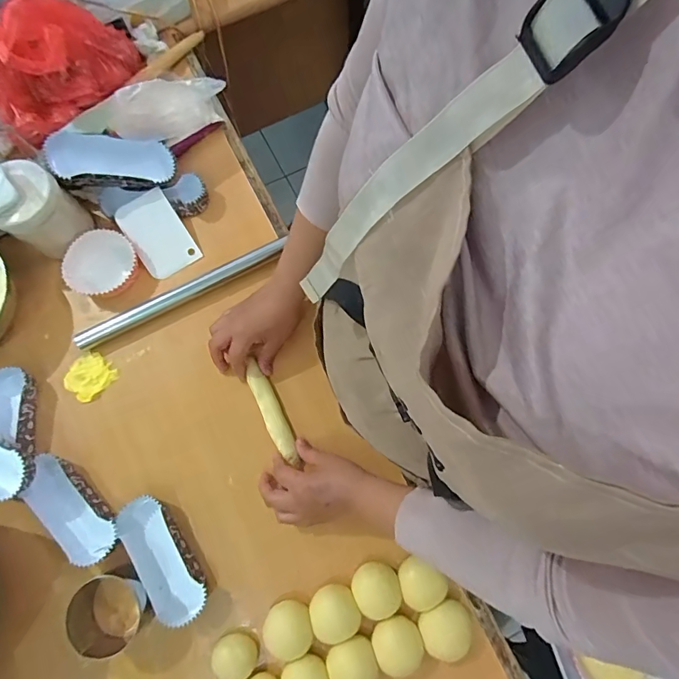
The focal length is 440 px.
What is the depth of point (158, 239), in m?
0.61
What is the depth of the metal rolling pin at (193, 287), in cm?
59.4
